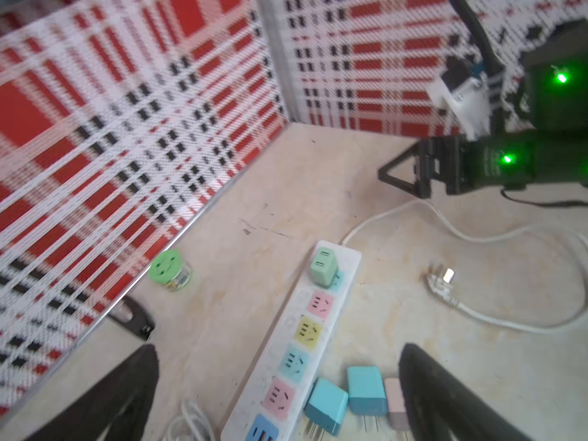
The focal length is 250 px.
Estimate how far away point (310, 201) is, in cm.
54.9
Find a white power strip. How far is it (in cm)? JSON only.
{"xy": [264, 417], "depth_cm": 30.6}
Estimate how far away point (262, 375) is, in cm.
33.6
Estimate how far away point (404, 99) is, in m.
0.59
